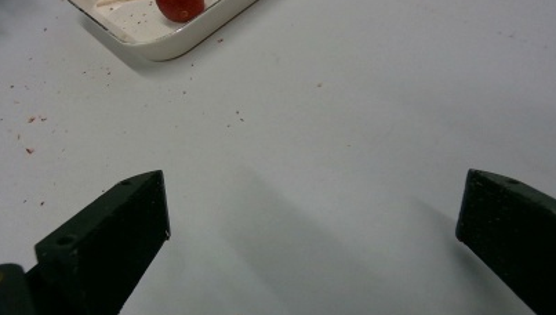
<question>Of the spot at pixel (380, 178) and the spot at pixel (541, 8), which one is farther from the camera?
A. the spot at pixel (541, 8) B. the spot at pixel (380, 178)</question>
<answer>A</answer>
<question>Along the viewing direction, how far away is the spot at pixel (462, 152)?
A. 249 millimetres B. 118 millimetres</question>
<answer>B</answer>
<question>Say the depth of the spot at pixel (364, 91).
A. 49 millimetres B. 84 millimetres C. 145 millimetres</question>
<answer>C</answer>
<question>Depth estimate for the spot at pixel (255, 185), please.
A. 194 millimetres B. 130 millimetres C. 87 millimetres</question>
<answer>B</answer>
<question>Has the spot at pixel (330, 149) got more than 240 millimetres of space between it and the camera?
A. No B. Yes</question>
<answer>A</answer>
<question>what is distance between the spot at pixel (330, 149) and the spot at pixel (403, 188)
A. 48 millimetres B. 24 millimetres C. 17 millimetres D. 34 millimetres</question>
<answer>D</answer>
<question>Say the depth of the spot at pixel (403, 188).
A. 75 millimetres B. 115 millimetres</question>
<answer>B</answer>
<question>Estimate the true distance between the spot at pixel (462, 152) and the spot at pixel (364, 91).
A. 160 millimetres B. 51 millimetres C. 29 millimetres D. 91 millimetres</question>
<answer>B</answer>
